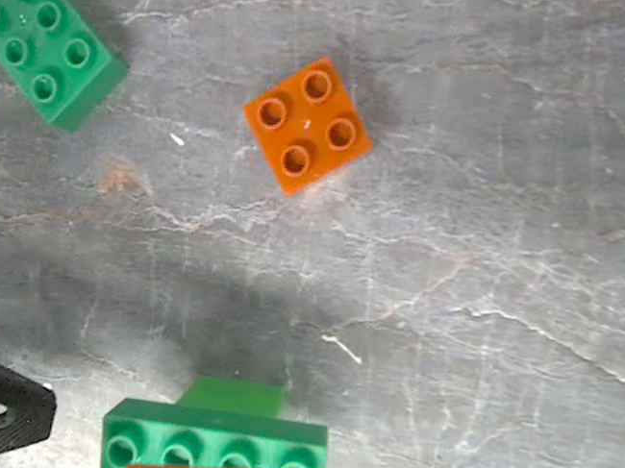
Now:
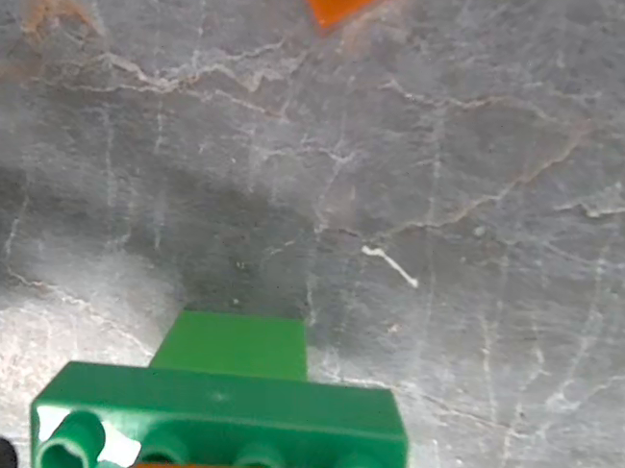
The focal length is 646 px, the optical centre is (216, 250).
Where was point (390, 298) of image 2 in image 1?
[343, 371]
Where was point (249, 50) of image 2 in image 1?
[245, 205]
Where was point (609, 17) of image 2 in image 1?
[475, 187]
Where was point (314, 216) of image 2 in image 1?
[289, 314]
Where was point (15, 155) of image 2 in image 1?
[90, 272]
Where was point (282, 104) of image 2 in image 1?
[266, 239]
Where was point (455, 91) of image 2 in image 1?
[379, 232]
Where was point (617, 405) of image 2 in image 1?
[505, 450]
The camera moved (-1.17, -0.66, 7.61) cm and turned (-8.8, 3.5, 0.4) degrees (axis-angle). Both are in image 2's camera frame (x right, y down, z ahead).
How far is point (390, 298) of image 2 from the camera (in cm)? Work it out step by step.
In image 1: (343, 371)
Lens distortion: small, but non-square pixels can throw off triangulation
Depth ≈ 15.7 cm
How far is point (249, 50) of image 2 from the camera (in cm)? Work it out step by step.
In image 1: (245, 205)
Lens distortion: small, but non-square pixels can throw off triangulation
Depth ≈ 15.1 cm
